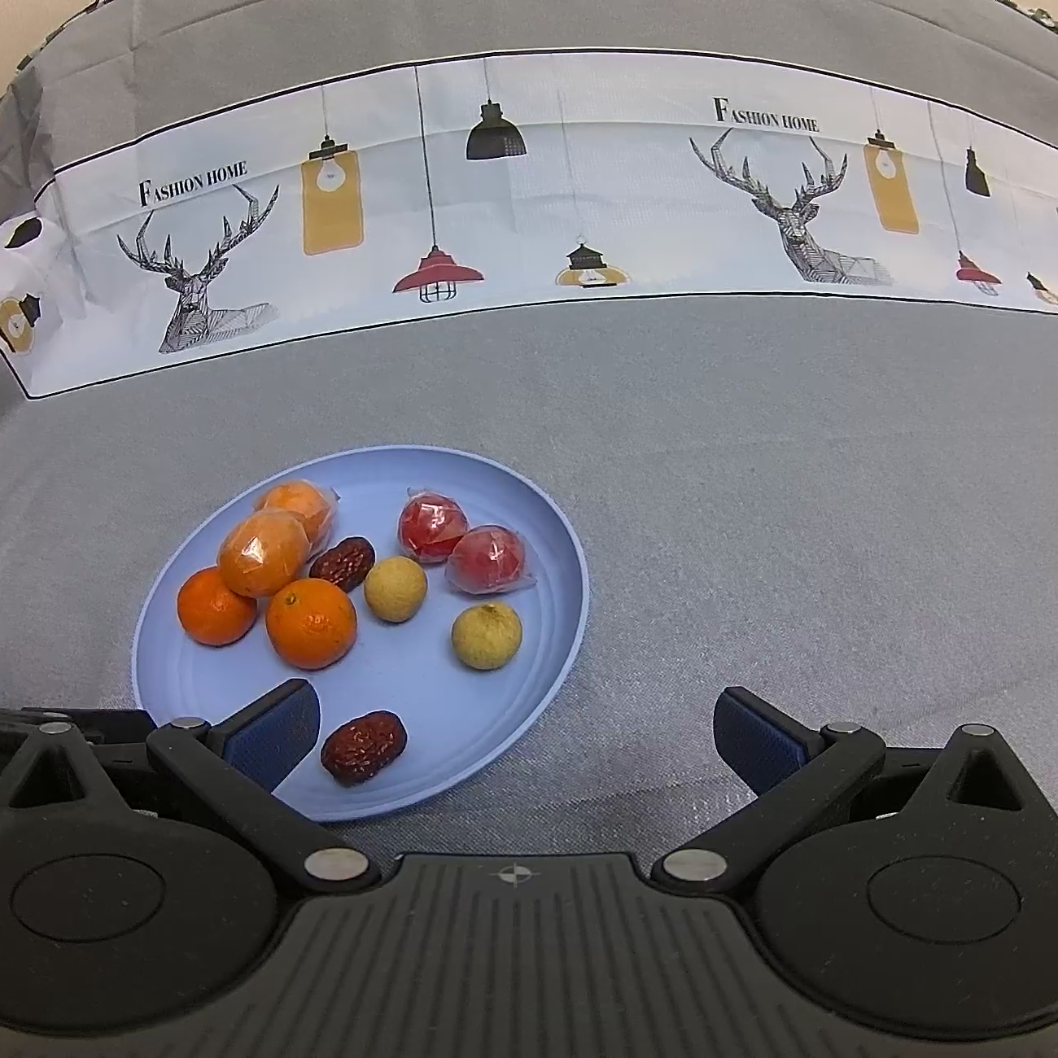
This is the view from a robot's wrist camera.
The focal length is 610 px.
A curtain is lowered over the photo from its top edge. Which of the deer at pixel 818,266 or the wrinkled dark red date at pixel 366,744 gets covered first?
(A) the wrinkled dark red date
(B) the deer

B

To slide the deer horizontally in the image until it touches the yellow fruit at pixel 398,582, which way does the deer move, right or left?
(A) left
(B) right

A

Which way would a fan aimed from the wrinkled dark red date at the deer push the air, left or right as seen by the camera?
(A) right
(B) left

A

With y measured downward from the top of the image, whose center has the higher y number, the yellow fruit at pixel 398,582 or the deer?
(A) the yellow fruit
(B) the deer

A

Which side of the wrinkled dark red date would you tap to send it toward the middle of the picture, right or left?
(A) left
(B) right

A

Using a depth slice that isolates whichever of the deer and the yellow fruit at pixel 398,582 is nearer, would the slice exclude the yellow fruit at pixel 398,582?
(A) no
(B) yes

A

